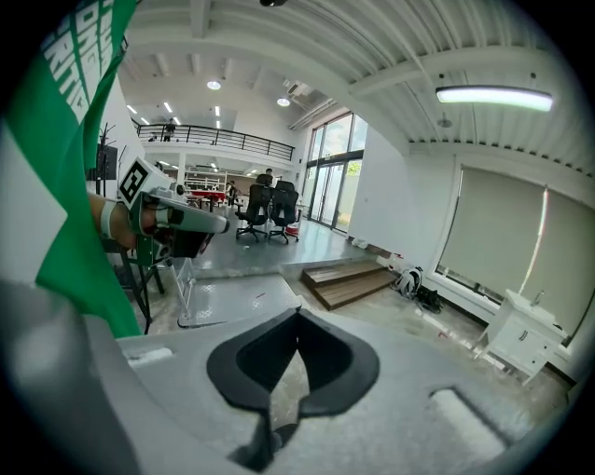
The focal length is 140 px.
At what distance from the camera does the spot at (417, 270) appear?
1) 49.5 ft
2) 25.5 ft
3) 13.1 ft
4) 6.8 ft
=> 4
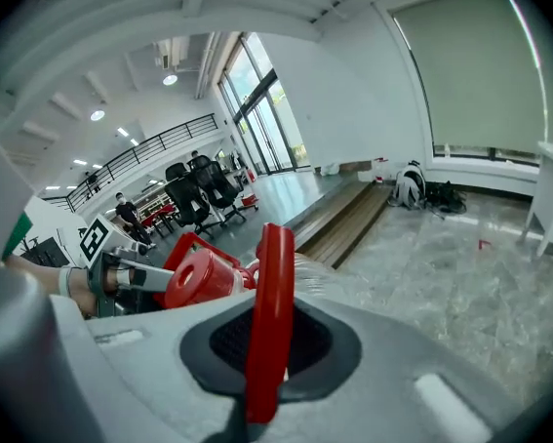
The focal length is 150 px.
At what distance from the camera does the spot at (231, 101) appear?
1) 15.7 ft
2) 31.4 ft
=> 1
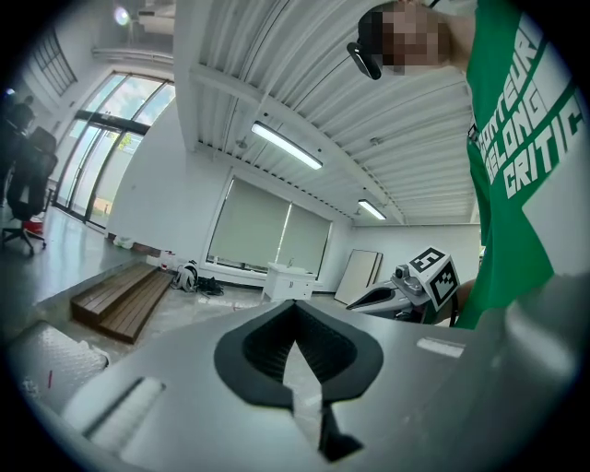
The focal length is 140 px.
At what distance from the camera does the spot at (233, 285) appear?
1) 16.3 ft
2) 6.1 ft
3) 9.9 ft
4) 26.6 ft
=> 3
